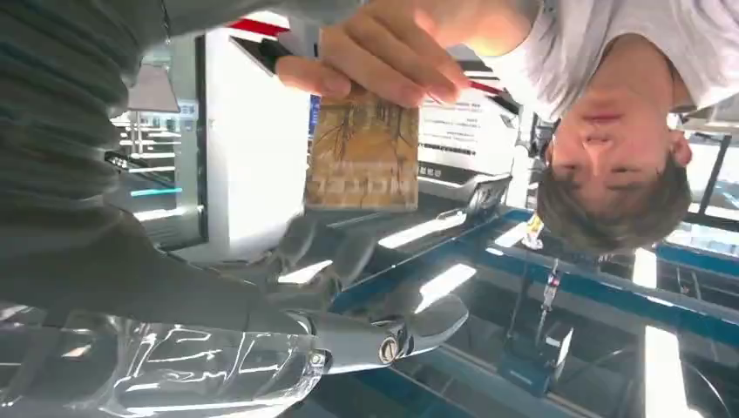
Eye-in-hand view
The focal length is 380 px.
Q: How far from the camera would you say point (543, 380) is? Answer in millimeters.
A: 1867 mm
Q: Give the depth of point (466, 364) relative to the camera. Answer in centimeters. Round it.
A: 226 cm
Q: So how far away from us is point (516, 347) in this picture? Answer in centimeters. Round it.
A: 197 cm
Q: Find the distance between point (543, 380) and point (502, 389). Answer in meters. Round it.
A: 0.32 m
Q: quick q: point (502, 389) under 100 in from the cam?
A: Yes
